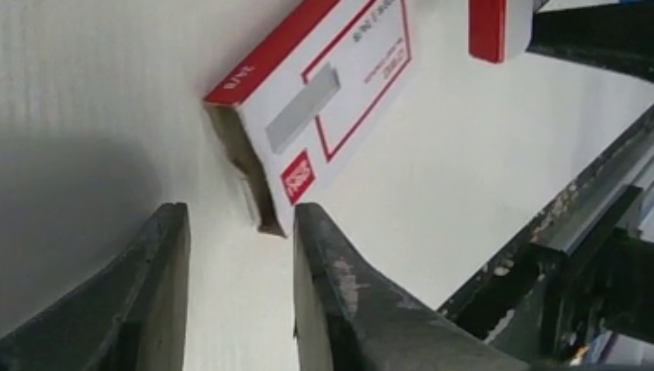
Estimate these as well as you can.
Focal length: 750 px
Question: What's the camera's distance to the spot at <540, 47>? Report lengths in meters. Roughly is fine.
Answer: About 0.21 meters.

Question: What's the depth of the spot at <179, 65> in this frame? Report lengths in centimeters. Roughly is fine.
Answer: Around 14 centimeters.

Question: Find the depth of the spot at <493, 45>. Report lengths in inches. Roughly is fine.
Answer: Roughly 8 inches.

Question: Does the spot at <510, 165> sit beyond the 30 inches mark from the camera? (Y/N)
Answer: N.

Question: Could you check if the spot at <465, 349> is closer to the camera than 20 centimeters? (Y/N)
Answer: Y.

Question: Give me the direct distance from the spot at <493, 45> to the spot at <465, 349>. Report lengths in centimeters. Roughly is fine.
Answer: They're about 13 centimeters apart.

